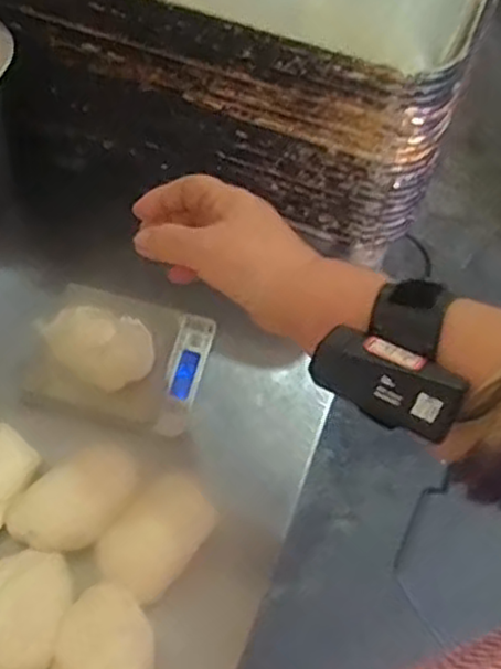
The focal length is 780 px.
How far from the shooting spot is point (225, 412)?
0.582 metres

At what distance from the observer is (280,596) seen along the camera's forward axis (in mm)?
1284

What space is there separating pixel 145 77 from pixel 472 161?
4.742ft

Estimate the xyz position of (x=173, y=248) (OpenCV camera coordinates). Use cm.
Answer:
(-4.5, -4.8, 44.4)

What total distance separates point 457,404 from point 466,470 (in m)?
0.051

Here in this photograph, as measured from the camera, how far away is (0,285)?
2.040 ft

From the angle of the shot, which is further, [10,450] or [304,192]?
[304,192]

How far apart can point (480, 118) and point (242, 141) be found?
147.5 cm

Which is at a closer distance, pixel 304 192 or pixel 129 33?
pixel 129 33

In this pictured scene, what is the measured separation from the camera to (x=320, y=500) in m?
1.328

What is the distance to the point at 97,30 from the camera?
0.562m

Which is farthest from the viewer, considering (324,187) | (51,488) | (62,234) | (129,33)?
(62,234)

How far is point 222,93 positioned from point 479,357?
0.288 meters

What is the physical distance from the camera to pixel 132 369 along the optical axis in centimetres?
53.2

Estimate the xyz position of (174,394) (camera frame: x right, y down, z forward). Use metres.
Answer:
(-0.057, 0.045, 0.573)

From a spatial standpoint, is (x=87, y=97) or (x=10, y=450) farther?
(x=87, y=97)

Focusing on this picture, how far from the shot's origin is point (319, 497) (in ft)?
4.363

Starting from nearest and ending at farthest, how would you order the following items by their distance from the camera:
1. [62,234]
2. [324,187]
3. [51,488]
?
[51,488] → [324,187] → [62,234]

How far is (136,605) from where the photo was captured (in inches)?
18.62

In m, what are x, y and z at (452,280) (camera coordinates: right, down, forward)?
(0.429, -0.112, 1.730)

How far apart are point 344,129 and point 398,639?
3.265 ft

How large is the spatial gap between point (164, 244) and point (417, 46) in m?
0.259

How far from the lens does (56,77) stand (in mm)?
615
